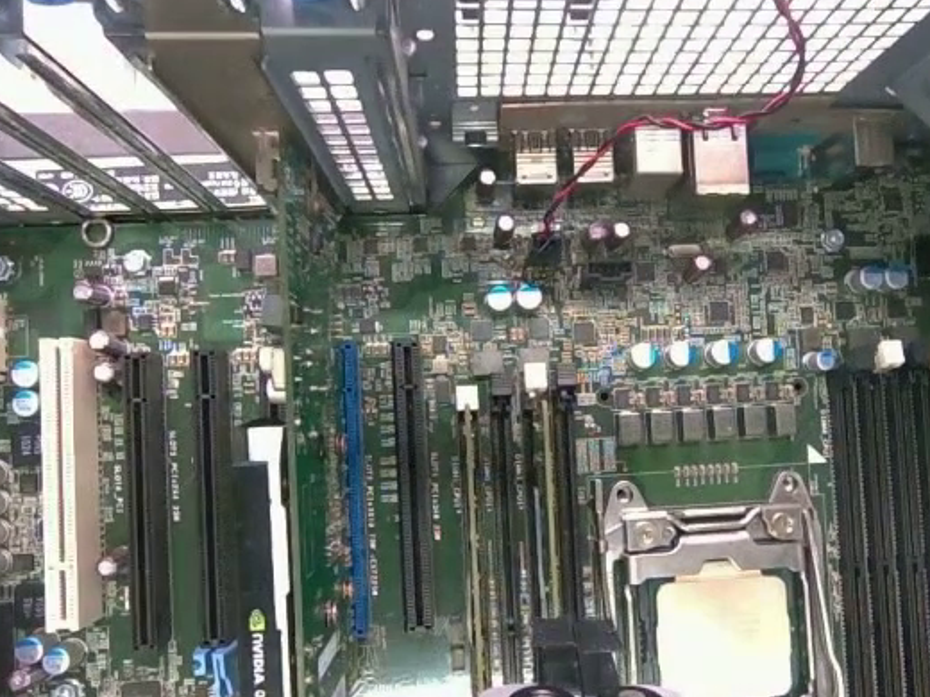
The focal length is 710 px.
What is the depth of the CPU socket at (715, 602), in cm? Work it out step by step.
Physical size ≈ 7.2 cm
Endpoints: (607, 608), (827, 596)
Size in pixels = √((827 - 607)² + (608 - 596)²) = 220 px
Depth = focal length · physical size / size in pixels = 710 · 7.2 / 220 = 23.2 cm
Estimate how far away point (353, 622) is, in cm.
21.0
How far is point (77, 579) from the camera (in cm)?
20.3
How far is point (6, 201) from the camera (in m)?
0.200
